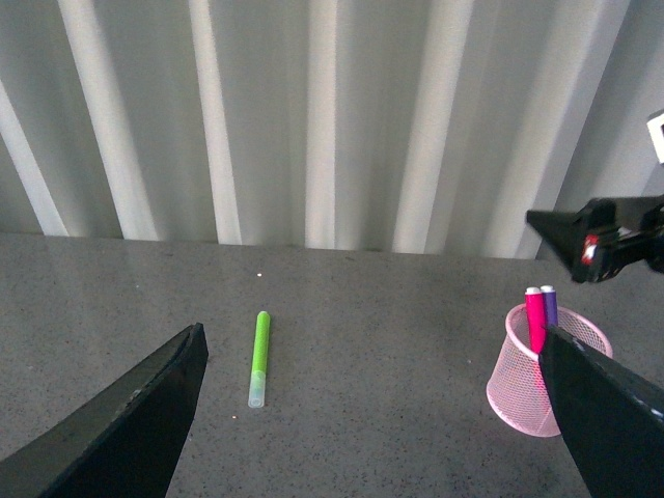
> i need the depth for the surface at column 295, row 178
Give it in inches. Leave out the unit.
25.3
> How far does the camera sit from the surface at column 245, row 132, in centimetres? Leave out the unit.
58.0
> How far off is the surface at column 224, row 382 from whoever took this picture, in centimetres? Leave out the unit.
43.5
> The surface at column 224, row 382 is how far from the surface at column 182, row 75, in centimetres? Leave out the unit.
41.5
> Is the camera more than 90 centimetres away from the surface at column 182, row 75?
Nope
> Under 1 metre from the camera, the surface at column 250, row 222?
Yep
